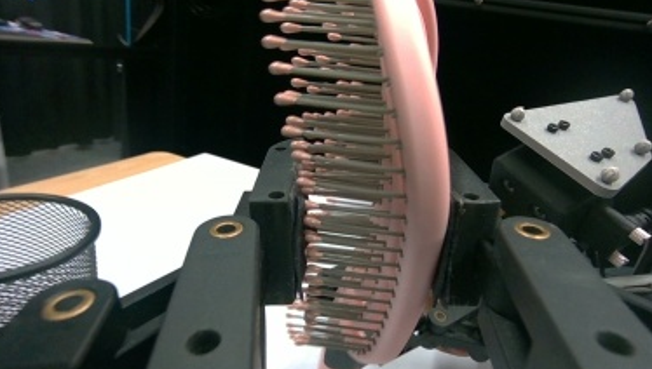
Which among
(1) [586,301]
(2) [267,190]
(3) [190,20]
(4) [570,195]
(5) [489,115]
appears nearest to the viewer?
(1) [586,301]

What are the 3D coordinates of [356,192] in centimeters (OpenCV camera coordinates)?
(0.7, 0.2, 9.2)

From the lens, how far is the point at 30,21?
1.240 meters

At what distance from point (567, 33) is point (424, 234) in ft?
3.535

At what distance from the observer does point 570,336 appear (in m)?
0.051

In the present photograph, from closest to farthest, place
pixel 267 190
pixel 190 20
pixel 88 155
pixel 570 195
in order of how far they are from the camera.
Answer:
pixel 267 190 → pixel 570 195 → pixel 190 20 → pixel 88 155

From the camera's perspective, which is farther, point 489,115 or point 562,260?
point 489,115

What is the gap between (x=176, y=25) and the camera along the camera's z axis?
1304 millimetres

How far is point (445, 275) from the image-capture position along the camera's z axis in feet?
0.289

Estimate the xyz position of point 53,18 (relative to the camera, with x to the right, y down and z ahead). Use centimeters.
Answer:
(-135.5, -82.7, 189.5)

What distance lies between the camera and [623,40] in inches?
34.28

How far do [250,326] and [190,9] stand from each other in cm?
150.4

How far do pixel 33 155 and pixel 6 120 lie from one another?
0.245m

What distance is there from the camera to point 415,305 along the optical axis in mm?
90

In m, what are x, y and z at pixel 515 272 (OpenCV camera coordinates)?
(0.035, 0.016, 0.068)

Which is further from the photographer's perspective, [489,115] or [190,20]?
[190,20]

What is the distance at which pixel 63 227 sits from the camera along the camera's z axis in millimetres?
228

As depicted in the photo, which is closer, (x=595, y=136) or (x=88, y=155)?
(x=595, y=136)

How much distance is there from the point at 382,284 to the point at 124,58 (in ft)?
4.624

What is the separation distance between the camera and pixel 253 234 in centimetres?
7.6

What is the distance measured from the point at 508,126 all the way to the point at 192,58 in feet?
4.630

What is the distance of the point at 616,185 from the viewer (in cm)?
15.3

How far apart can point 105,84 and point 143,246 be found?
2335 mm
